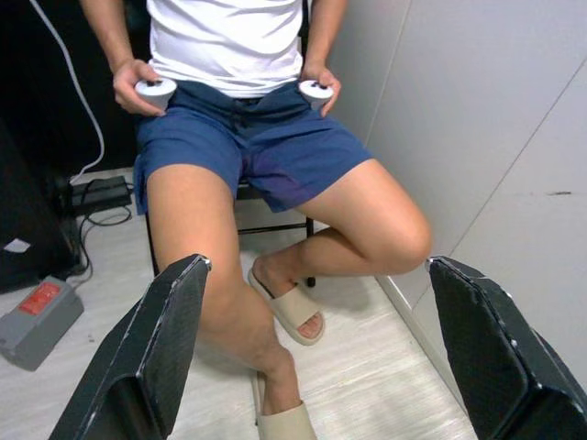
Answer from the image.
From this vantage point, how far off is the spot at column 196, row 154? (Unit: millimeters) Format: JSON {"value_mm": 589}
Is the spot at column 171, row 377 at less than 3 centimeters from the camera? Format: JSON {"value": false}
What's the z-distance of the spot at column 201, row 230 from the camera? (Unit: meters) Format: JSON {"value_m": 0.502}
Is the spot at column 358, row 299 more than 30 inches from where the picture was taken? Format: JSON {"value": true}
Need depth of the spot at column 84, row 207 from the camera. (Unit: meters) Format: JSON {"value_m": 1.097}
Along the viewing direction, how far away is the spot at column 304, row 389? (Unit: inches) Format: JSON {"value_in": 34.1}
